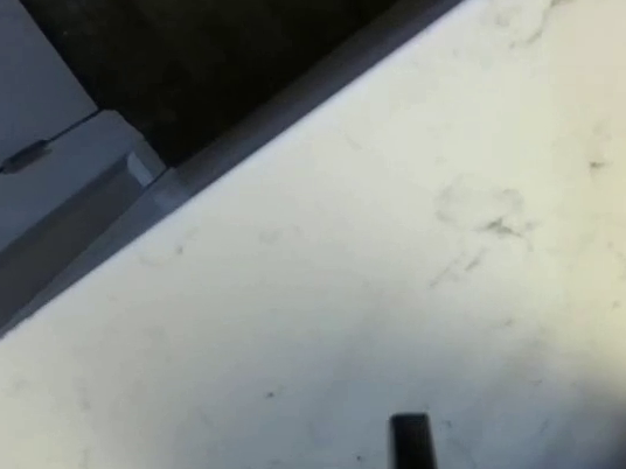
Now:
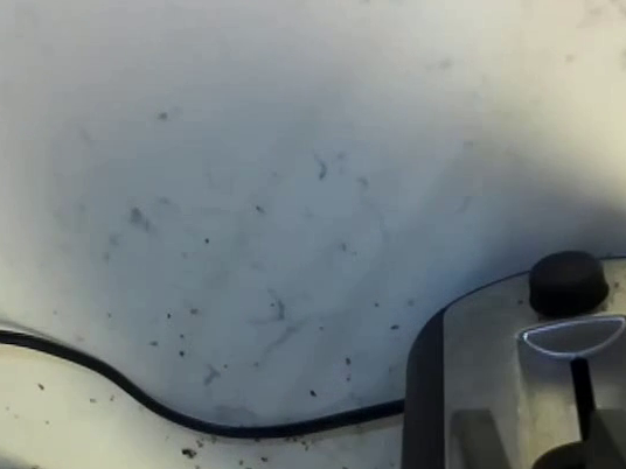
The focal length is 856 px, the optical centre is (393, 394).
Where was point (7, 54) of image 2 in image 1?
[138, 364]
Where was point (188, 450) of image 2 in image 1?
out of view
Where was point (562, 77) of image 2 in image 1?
[612, 319]
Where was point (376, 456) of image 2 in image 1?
out of view
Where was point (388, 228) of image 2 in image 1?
[475, 459]
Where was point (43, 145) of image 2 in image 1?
[170, 430]
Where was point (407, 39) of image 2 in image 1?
[472, 308]
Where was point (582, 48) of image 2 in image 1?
[625, 295]
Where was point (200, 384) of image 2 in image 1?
out of view
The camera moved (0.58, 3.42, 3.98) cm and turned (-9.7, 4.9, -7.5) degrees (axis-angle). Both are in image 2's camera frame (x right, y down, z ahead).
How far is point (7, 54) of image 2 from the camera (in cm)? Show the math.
In image 1: (138, 364)
Lens distortion: small
Without the rotation = (138, 364) rotated by (9.7, -4.9, 7.5) degrees = (65, 174)
Disparity in y = 174 − 54 = 120 px
Pixels from centre = 174 − 394 = -220 px
Depth = (focal length × move down − pixels from centre × move ahead) ÷ disparity = (856 × 3.42 − (-220) × 3.98) ÷ 120 = (2927.52 − (-875.6)) ÷ 120 = 3803.12 ÷ 120 = 31.7 cm
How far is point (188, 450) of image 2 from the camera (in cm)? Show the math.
In image 1: out of view, so can't triangulate
Estimated depth ≈ 43.9 cm
